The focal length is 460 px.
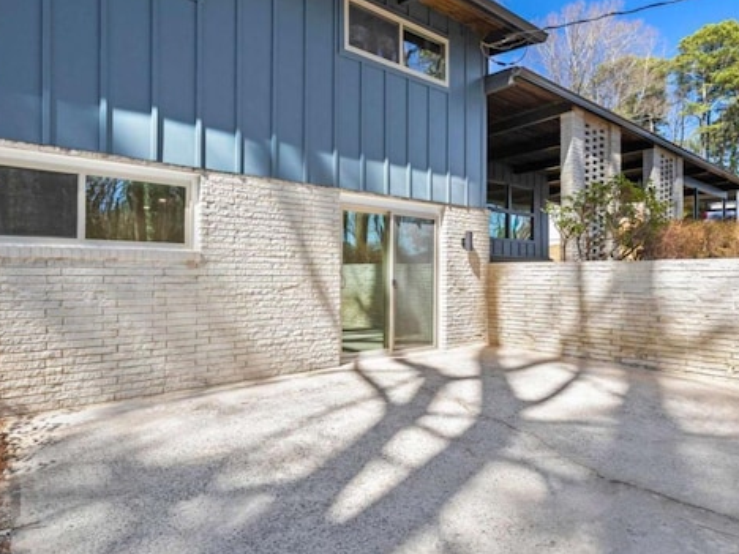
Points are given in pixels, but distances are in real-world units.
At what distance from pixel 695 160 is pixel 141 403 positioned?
41.3 ft

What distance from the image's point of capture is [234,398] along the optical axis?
4.50 meters

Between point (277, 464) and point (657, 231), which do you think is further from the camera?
point (657, 231)

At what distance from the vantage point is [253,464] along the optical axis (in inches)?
119

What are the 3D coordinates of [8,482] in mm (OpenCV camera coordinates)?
(-2173, 1234, 2735)

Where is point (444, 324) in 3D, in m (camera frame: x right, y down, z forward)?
(1.13, 0.72, 7.05)

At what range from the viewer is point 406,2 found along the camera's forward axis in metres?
6.42

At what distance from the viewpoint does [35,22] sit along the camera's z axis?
12.3ft

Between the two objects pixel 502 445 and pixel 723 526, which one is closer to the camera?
pixel 723 526

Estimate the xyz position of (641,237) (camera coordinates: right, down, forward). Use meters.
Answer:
(3.97, -0.58, 6.85)

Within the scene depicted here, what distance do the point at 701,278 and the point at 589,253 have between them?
2.16 meters

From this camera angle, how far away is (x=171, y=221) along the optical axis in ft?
15.3

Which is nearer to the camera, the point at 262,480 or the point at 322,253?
the point at 262,480

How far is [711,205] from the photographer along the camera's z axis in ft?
61.3

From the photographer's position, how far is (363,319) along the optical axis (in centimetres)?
641

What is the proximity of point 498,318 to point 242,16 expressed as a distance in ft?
18.3

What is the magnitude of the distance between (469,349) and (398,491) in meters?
4.72

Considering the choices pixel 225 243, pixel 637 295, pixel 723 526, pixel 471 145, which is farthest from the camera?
pixel 471 145

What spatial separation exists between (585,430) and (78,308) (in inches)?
174

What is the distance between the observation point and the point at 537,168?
1222cm

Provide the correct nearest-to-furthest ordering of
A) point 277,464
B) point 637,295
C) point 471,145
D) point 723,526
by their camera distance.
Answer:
point 723,526
point 277,464
point 637,295
point 471,145

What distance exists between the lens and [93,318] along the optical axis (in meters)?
4.10

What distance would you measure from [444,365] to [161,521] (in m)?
4.24
